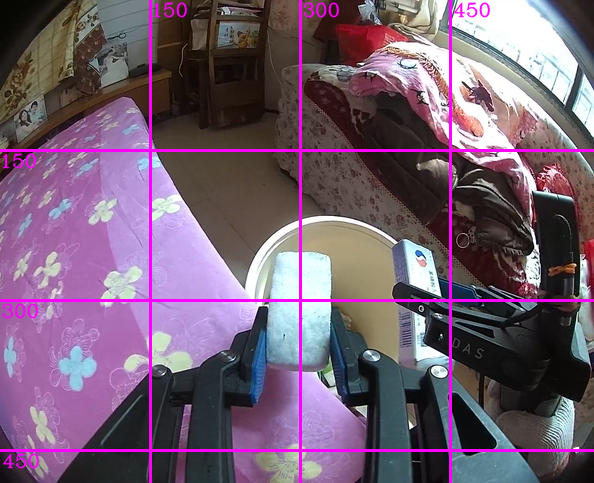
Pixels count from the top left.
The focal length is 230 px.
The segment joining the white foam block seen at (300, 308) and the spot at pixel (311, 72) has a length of 74.6 centimeters.
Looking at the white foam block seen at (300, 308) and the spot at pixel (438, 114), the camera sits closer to the white foam block seen at (300, 308).
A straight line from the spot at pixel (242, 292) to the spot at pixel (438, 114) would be 58.6 centimeters long.
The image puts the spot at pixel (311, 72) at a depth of 54.5 centimeters.
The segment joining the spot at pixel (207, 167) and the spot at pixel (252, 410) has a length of 103.4 centimeters.
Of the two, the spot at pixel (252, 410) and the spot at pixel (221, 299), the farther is the spot at pixel (221, 299).
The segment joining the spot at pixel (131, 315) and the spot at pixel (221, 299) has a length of 7.3 centimeters.
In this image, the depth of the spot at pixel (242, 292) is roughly 16.7 centimeters.
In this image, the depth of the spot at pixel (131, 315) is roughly 13.3 centimeters.
